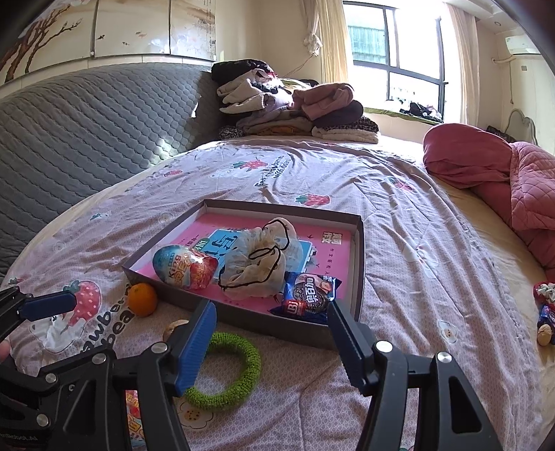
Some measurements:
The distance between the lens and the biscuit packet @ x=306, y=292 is 211mm.
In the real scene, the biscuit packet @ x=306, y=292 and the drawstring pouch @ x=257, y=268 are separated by 62mm, point to point.
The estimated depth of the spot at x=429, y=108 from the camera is 2265mm.
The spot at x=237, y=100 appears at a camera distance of 1229mm.
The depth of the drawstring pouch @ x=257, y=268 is 241mm.
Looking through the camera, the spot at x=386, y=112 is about 2274mm away.
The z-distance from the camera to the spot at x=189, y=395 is 124mm.
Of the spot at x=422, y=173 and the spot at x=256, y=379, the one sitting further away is the spot at x=422, y=173.
